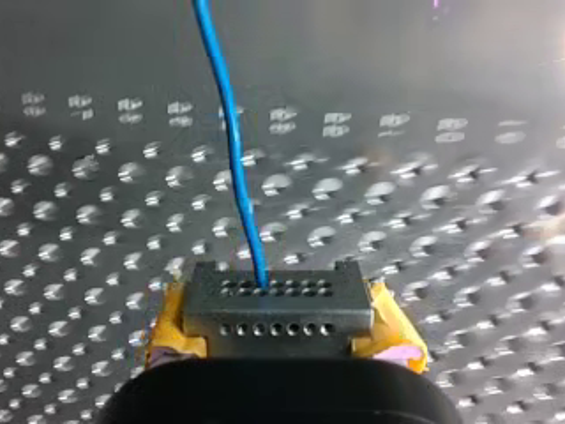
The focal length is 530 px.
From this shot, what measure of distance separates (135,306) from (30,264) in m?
0.051

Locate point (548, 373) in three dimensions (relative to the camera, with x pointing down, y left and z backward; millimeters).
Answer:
(66, -109, -220)

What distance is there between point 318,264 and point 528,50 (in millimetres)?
106

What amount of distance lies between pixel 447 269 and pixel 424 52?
83 mm

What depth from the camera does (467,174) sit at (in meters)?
0.195

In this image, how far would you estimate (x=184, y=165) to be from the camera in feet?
0.688

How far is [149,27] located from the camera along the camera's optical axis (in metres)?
0.192

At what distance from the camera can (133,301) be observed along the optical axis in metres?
0.237

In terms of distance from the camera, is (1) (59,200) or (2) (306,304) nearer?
(2) (306,304)

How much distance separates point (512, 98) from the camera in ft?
0.602

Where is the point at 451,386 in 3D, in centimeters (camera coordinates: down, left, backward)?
(7.5, -7.2, -22.9)

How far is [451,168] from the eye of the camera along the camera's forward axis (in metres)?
0.195

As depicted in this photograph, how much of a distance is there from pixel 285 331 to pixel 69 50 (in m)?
0.146

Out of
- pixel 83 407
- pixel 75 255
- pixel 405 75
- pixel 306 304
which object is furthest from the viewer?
pixel 83 407

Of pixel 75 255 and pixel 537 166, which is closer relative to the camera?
pixel 537 166

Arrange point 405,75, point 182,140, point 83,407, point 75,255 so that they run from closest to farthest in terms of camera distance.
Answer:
point 405,75
point 182,140
point 75,255
point 83,407

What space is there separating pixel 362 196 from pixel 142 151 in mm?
89

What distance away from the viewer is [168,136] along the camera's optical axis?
8.13 inches

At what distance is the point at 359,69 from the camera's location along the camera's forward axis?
0.187 meters

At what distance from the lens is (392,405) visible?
0.075 metres

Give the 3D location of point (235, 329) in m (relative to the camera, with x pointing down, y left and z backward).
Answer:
(0.025, 0.010, -0.113)

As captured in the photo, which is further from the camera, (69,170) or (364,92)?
(69,170)

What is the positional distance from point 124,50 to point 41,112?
0.044 metres
